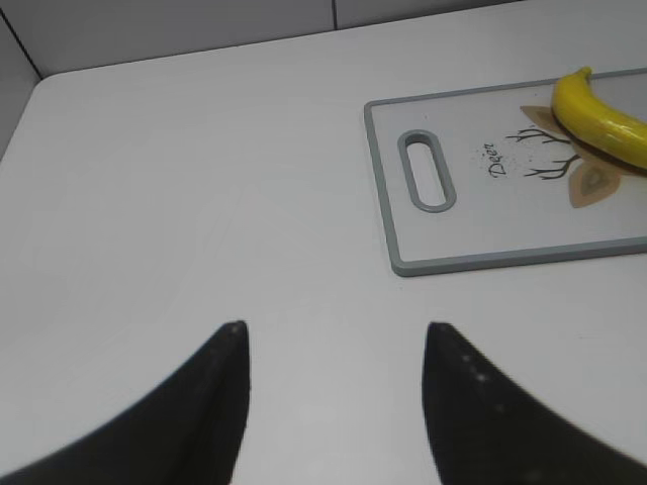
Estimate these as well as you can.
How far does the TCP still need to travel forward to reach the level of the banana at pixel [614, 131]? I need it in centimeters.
Roughly 33.6 cm.

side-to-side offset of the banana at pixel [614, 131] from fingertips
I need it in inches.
9.7 in to the right, roughly.

